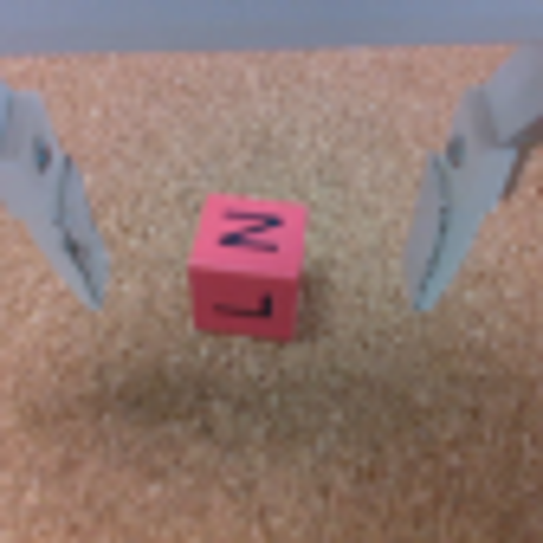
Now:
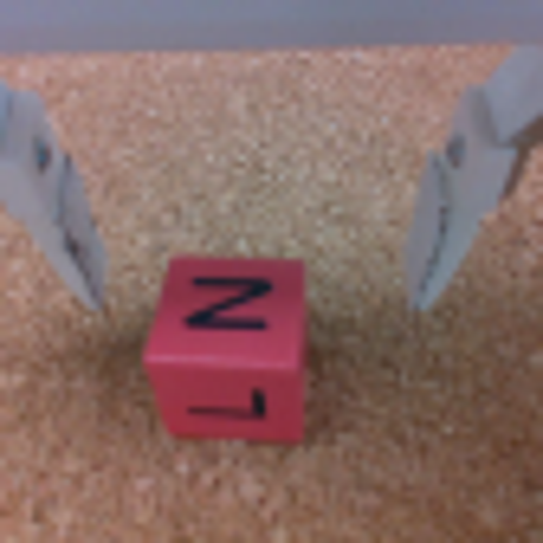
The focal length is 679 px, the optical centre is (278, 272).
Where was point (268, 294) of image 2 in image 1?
[279, 226]
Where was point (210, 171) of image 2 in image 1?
[229, 135]
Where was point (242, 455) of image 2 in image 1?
[248, 347]
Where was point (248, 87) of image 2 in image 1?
[263, 68]
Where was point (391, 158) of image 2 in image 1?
[376, 138]
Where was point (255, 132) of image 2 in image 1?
[267, 107]
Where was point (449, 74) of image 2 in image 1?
[430, 73]
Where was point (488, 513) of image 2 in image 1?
[421, 396]
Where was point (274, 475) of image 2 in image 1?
[271, 360]
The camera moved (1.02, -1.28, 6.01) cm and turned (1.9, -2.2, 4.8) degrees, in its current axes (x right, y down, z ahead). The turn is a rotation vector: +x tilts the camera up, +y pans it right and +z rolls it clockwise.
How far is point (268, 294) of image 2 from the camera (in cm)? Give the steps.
Same point in image 1: (279, 226)
Lens distortion: small
With the camera's turn undone = (279, 226) rotated by (-1.9, 2.2, -4.8) degrees = (302, 248)
Shift in y = 248 − 294 = -46 px
Pixels from centre = 248 − 272 = -24 px
Depth = (focal length × move down − pixels from centre × move ahead) / shift = (679 × (-1.28) − (-24) × 6.01) / (-46) = (-869.12 − (-144.24)) / (-46) = -724.88 / (-46) = 15.8 cm
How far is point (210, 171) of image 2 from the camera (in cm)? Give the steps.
Same point in image 1: (229, 135)
Lens distortion: small
With the camera's turn undone = (229, 135) rotated by (-1.9, 2.2, -4.8) degrees = (245, 162)
Shift in x = 245 − 210 = 35 px
Pixels from centre = 245 − 278 = -33 px
Depth = (focal length × move right − pixels from centre × move ahead) / shift = (679 × 1.02 − (-33) × 6.01) / 35 = (692.58 − (-198.33)) / 35 = 890.91 / 35 = 25.5 cm
